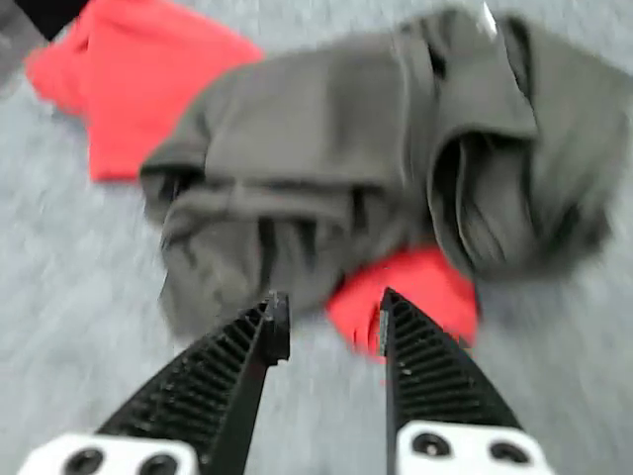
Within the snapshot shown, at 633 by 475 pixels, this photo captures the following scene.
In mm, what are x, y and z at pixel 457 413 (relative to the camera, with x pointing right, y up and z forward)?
(28, -33, 84)

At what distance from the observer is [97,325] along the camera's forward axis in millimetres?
230

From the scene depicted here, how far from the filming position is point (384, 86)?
0.654ft

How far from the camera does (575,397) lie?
0.18m

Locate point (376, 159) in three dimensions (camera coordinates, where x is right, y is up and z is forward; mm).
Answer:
(30, 31, 190)

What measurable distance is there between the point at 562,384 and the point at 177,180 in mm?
195

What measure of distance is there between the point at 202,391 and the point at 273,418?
0.374 ft

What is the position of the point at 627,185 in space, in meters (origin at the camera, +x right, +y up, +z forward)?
(0.150, 0.022, 0.209)

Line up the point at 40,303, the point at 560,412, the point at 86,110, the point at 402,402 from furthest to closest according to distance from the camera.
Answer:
the point at 86,110 > the point at 40,303 > the point at 560,412 > the point at 402,402

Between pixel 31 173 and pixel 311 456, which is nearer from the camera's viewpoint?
pixel 311 456

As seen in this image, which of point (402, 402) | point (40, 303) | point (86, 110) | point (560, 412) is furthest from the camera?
point (86, 110)

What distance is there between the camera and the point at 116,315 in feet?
0.76

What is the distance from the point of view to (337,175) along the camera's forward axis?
188mm

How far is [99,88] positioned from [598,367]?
0.30 meters

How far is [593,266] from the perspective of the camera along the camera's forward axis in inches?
7.81

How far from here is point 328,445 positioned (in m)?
0.19

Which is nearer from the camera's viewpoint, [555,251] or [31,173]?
[555,251]

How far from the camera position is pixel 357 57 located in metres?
0.20

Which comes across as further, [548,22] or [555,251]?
[548,22]

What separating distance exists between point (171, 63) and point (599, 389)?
280mm

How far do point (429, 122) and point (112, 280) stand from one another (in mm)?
177

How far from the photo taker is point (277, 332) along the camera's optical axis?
121mm

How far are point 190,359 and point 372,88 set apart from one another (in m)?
0.15
